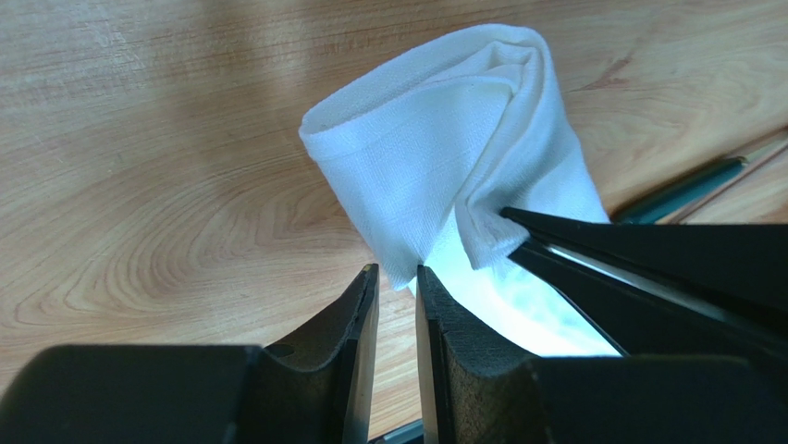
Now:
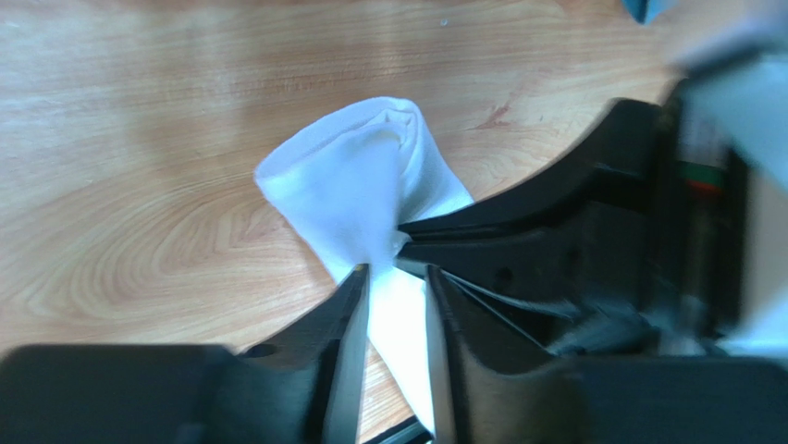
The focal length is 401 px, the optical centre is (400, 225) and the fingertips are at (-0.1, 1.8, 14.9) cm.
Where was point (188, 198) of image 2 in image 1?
[223, 187]
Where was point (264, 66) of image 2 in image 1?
[307, 19]
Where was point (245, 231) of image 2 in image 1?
[291, 221]
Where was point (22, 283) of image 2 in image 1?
[57, 279]
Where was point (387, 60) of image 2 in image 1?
[471, 2]
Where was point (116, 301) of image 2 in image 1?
[157, 294]
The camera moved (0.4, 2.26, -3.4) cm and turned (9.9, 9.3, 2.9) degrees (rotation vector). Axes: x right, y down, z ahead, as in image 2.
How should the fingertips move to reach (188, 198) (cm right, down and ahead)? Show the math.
Same point in image 1: (223, 187)
Lens distortion: small
Without the rotation = (223, 187) rotated by (-9.9, -9.3, -2.9) degrees = (138, 268)
Shift in y = 268 − 198 = 70 px
Pixels from centre = 268 − 225 = 43 px
Depth = (focal length × move down − pixels from centre × move ahead) ÷ shift = (401 × 2.26 − 43 × (-3.4)) ÷ 70 = (906.26 − (-146.2)) ÷ 70 = 1052.46 ÷ 70 = 15.0 cm
Right of the camera = (x − centre x) × depth ÷ focal length = (188 − 400) × 15.0 ÷ 401 = -7.9 cm
Down from the camera = (y − centre y) × depth ÷ focal length = (198 − 225) × 15.0 ÷ 401 = -1.0 cm
Offset = (right, down, depth) − fingertips = (-7.9, -1.0, 15.0) − (-0.1, 1.8, 14.9) = (-7.8, -2.8, 0.1) cm
Would the fingertips close on that exact spot? no
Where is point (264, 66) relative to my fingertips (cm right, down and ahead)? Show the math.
Same point in image 1: (307, 19)
Lens distortion: small
Without the rotation = (307, 19) rotated by (-9.9, -9.3, -2.9) degrees = (236, 98)
Shift in y = 98 − 66 = 32 px
Pixels from centre = 98 − 225 = -127 px
Depth = (focal length × move down − pixels from centre × move ahead) ÷ shift = (401 × 2.26 − (-127) × (-3.4)) ÷ 32 = (906.26 − 431.8) ÷ 32 = 474.46 ÷ 32 = 14.8 cm
Right of the camera = (x − centre x) × depth ÷ focal length = (264 − 400) × 14.8 ÷ 401 = -5.0 cm
Down from the camera = (y − centre y) × depth ÷ focal length = (66 − 225) × 14.8 ÷ 401 = -5.9 cm
Offset = (right, down, depth) − fingertips = (-5.0, -5.9, 14.8) − (-0.1, 1.8, 14.9) = (-4.9, -7.7, -0.1) cm
Would the fingertips close on that exact spot? no
